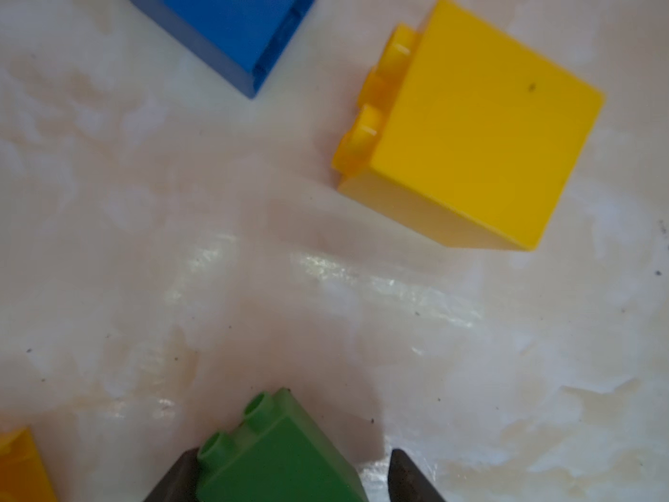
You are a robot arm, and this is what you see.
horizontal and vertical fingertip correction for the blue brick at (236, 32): Left 1 cm and up 10 cm
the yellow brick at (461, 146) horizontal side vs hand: Right
